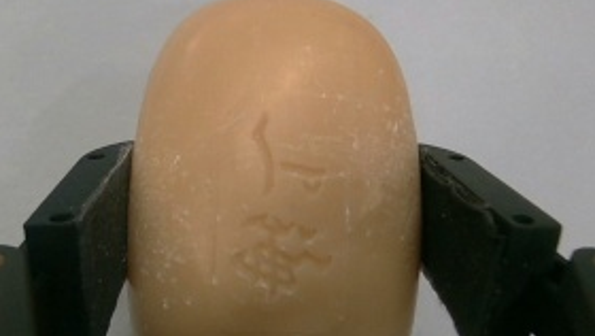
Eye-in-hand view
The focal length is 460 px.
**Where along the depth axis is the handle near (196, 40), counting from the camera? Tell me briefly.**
I can't spot any handle.

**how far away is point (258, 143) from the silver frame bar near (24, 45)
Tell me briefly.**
The camera can't see the silver frame bar from here.

